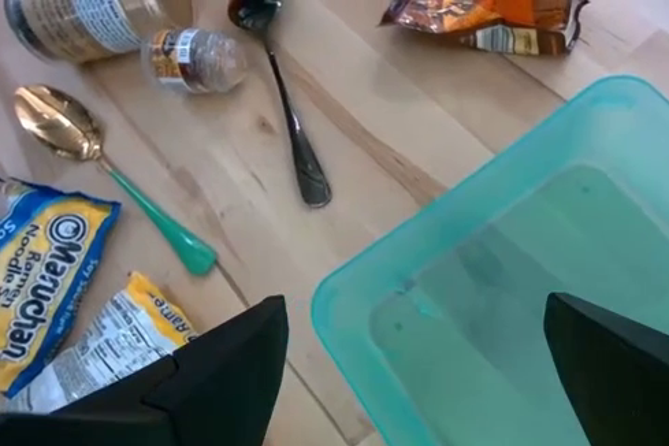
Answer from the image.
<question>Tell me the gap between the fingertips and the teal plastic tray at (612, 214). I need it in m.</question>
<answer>roughly 0.19 meters</answer>
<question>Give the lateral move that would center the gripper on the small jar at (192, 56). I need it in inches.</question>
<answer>That's 5 inches to the left.</answer>
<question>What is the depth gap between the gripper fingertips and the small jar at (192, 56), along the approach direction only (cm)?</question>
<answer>Still 21 centimeters.</answer>
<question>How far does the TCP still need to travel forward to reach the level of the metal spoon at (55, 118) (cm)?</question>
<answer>Approx. 23 centimeters.</answer>
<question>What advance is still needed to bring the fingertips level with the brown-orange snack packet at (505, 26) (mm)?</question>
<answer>Roughly 206 millimeters ahead of the tips.</answer>
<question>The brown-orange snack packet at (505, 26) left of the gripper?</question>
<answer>No</answer>
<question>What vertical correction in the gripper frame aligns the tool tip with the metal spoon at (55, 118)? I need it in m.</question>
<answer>The up/down offset of the metal spoon at (55, 118) from the tool axis, in the gripper frame, is 0.03 meters up.</answer>
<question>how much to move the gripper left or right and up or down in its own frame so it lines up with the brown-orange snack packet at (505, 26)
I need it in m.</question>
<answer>Shift 0.06 meters to the right and 0.08 meters up.</answer>
